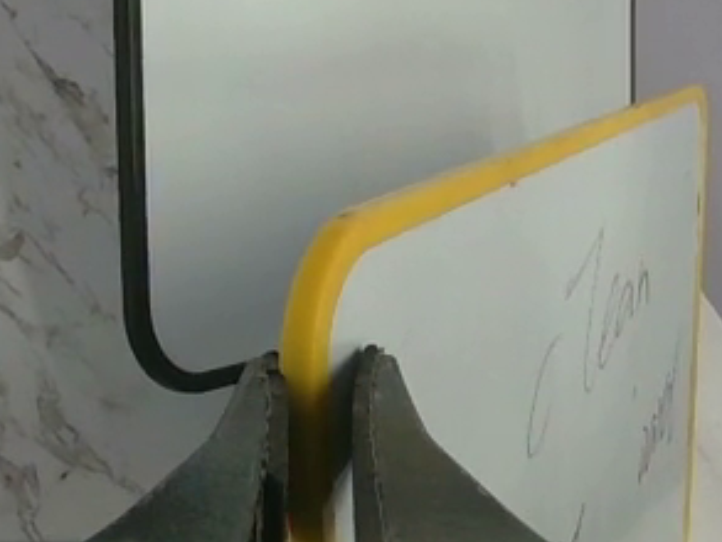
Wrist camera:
extra camera distance the spot at x=195, y=112 compared to the spot at x=225, y=498	17.3 centimeters
d(the spot at x=193, y=274, the spot at x=538, y=338)	9.6 centimeters
depth reading for the spot at x=646, y=149	29.9 centimeters
farther object (the spot at x=326, y=33 | the spot at x=193, y=274)	the spot at x=326, y=33
the spot at x=538, y=338 range from camera	22.2 centimeters
the spot at x=351, y=65 distance to camera	32.9 centimeters
